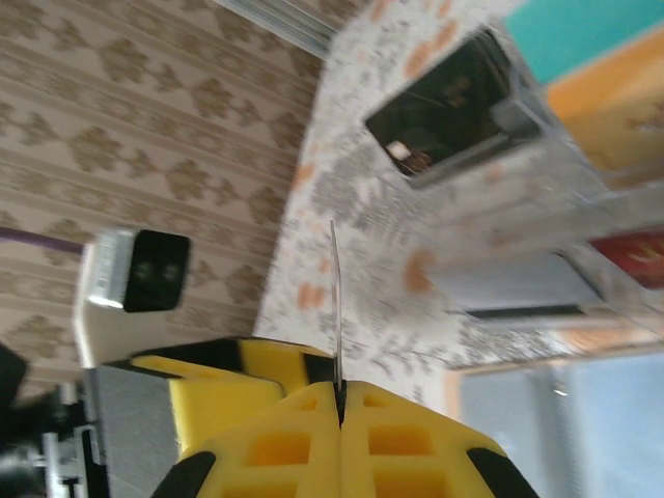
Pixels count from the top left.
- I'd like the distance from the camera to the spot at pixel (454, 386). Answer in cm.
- 27.5 cm.
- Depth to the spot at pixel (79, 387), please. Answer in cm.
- 16.5 cm.
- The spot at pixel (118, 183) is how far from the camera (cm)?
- 60.5 cm.
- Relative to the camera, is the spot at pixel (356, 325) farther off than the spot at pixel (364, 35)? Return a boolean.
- False
